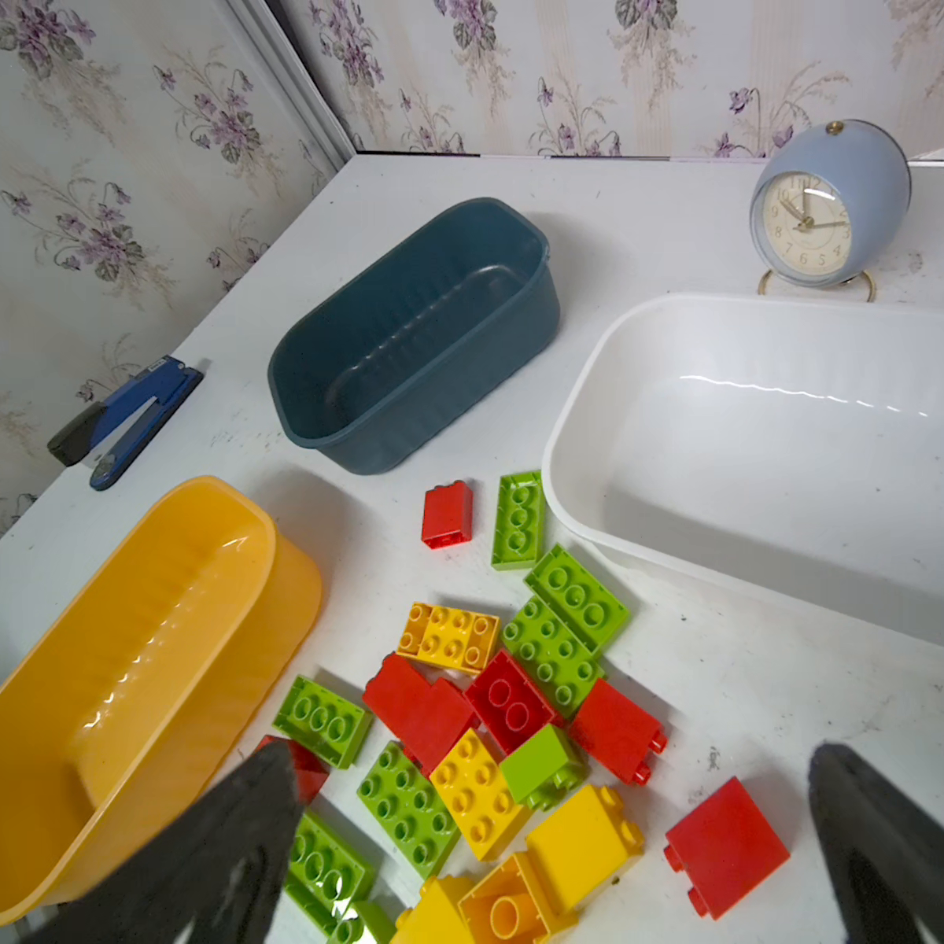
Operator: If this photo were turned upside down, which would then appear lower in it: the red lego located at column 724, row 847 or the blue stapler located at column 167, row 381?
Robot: the blue stapler
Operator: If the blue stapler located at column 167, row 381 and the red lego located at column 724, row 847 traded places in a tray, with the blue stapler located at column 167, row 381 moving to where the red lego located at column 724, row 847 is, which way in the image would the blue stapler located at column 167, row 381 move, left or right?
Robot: right
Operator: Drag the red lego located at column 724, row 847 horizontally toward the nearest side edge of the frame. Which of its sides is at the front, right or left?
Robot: right
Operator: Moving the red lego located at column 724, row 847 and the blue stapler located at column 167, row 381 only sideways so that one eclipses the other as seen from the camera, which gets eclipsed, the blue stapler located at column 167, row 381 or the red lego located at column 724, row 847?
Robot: the blue stapler
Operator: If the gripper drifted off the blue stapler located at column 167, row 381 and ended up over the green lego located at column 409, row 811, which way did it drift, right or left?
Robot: right
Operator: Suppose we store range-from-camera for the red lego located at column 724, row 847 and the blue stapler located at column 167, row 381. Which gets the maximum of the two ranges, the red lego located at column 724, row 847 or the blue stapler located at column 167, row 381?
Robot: the blue stapler
